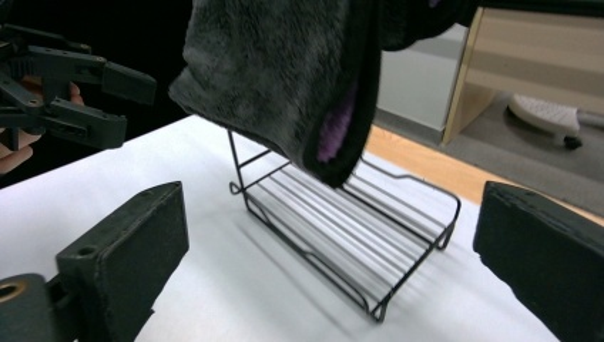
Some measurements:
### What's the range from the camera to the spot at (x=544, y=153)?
137.2 cm.

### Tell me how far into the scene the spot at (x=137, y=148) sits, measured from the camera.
50.1 cm.

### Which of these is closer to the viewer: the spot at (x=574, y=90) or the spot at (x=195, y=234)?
The spot at (x=195, y=234).

